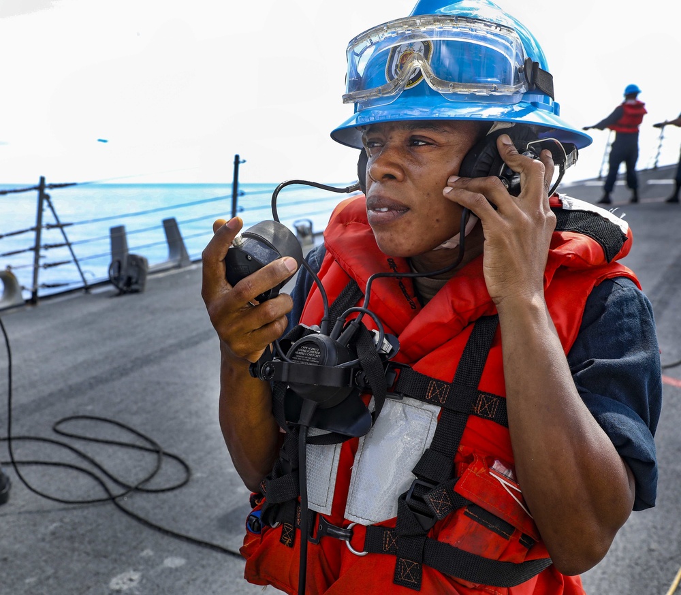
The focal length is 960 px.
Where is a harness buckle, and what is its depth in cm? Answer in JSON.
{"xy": [421, 503], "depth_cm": 100.4}
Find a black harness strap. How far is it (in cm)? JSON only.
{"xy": [440, 457], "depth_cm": 101.4}
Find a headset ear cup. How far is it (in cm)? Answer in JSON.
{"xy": [489, 152], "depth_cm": 106.9}
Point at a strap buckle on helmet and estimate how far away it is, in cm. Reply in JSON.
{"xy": [537, 77], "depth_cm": 112.5}
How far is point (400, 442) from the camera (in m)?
1.04
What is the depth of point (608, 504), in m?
0.97
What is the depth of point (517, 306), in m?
0.98
